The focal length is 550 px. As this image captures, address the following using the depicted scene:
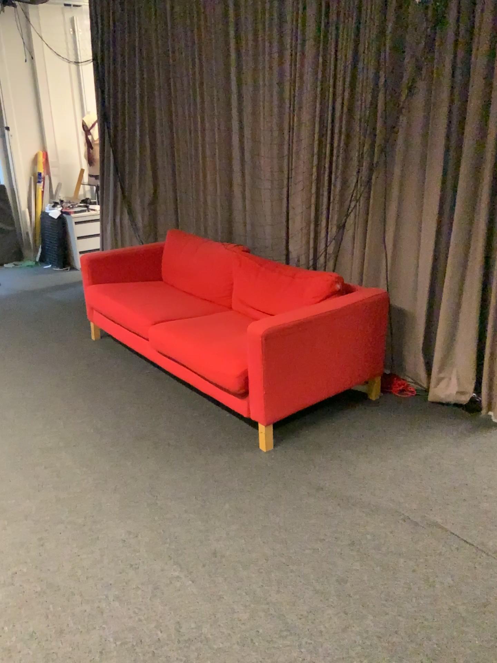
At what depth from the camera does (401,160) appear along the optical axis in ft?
9.69

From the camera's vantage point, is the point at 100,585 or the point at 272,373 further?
the point at 272,373

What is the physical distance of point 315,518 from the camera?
7.22 ft

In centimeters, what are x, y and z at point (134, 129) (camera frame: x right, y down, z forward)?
(-99, -171, 485)

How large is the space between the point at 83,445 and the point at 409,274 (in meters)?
1.97

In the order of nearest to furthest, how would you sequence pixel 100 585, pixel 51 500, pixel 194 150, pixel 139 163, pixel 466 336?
pixel 100 585
pixel 51 500
pixel 466 336
pixel 194 150
pixel 139 163

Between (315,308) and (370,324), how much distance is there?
0.43m

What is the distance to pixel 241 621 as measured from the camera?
1.74 metres

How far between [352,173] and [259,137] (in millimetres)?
900

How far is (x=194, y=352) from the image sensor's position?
2889 millimetres

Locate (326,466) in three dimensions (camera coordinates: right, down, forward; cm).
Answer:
(36, 65, 253)

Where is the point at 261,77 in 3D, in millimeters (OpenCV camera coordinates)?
(92, -1617, 3617)

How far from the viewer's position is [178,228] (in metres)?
4.73

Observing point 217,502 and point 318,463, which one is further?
point 318,463

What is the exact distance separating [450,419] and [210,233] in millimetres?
2413

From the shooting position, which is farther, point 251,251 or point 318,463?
point 251,251

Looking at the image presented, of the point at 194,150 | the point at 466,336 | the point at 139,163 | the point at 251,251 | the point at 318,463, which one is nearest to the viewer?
the point at 318,463

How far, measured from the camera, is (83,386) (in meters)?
3.37

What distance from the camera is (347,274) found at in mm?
3326

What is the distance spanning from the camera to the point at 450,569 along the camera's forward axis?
6.33 feet

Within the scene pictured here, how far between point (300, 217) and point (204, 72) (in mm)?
1475

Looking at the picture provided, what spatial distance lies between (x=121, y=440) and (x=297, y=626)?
137 cm

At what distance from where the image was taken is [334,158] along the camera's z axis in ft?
10.6
